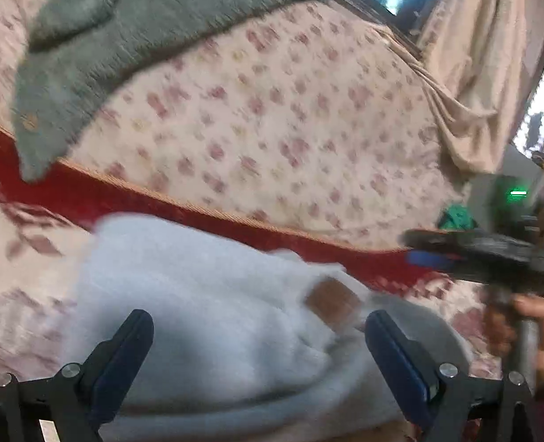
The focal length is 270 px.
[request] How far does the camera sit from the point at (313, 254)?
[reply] Estimated at 20 inches.
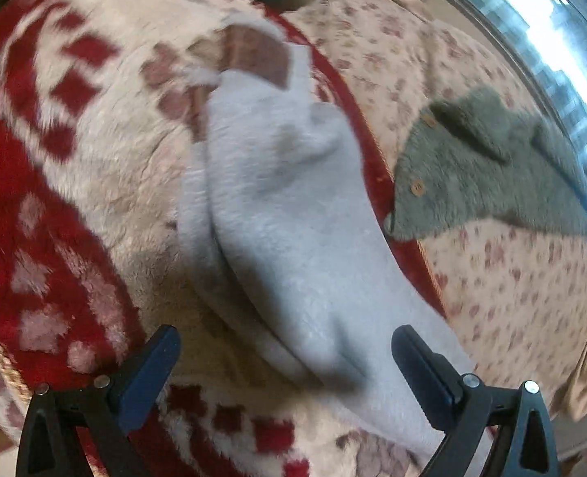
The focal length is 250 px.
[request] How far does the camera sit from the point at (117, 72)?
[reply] Estimated at 3 inches.
